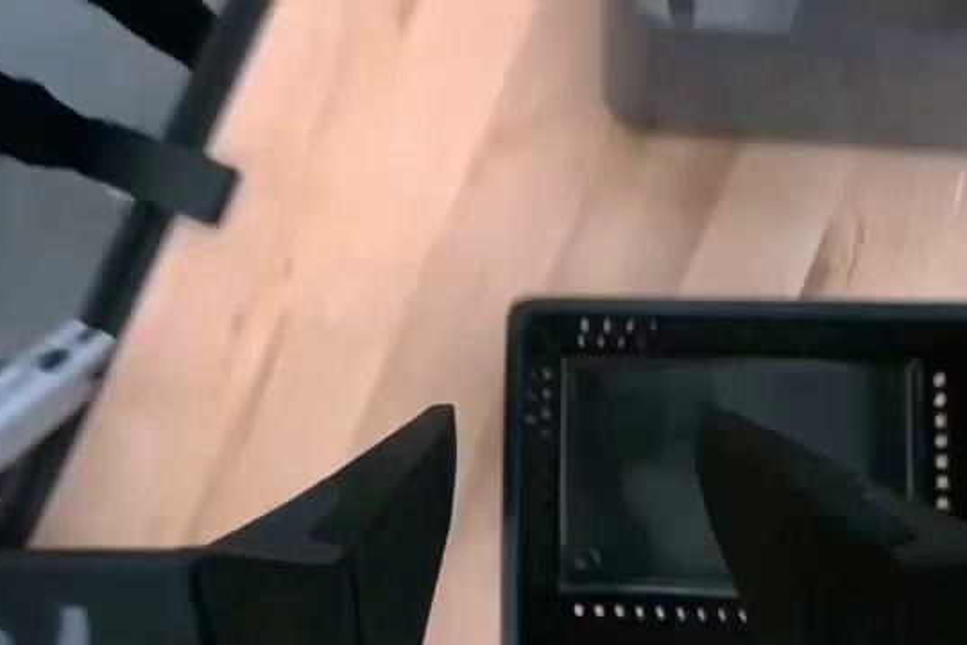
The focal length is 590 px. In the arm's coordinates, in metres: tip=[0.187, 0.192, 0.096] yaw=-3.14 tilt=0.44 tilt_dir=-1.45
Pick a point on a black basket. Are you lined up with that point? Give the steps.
Black basket: pixel (939, 393)
Spot straight below the gripper: (572, 399)
Offset right in the picture ~ 0.130 m
Offset up in the picture ~ 0.003 m
Picture right, in the arm's axes = (cos(yaw), sin(yaw)) = (cos(-3.14), sin(-3.14)) = (-1.000, -0.002)
Picture up, in the arm's axes = (-sin(yaw), cos(yaw)) = (0.002, -1.000)
Move = offset right * picture right + offset up * picture up = 0.130 * (-1.000, -0.002) + 0.003 * (0.002, -1.000) = (-0.130, -0.003) m
New position = tip + move = (0.187, 0.192) + (-0.130, -0.003) = (0.057, 0.189) m
Distance to move = sqrt((-0.130)**2 + (-0.003)**2) = 0.130 m
Lined up (within 0.02 m)? 0.130 >= 0.02, so no
